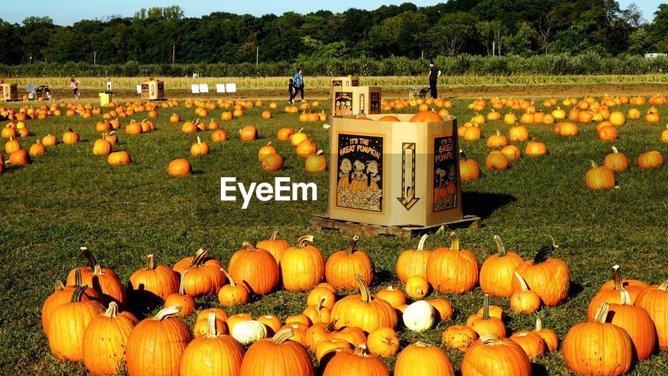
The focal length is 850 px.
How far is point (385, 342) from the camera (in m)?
6.199
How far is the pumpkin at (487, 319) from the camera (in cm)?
633.2
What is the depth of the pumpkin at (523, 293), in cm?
732.8
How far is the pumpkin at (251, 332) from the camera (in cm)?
636.3
